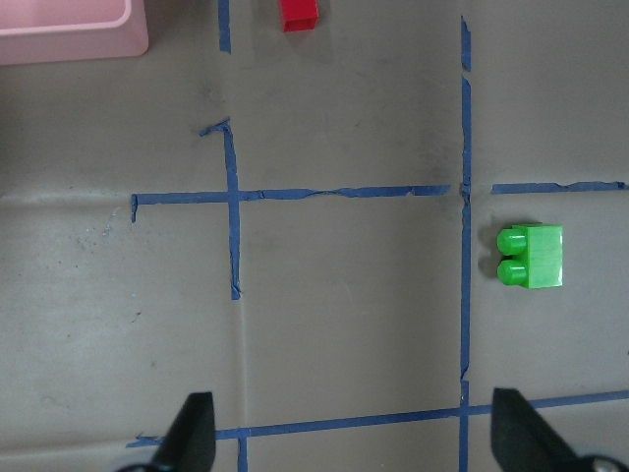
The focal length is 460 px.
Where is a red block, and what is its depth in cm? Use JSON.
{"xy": [300, 15], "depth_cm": 40.2}
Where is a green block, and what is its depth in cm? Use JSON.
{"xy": [531, 256], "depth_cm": 45.4}
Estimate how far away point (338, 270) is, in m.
0.462
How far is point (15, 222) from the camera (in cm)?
41.8
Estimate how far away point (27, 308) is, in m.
0.426
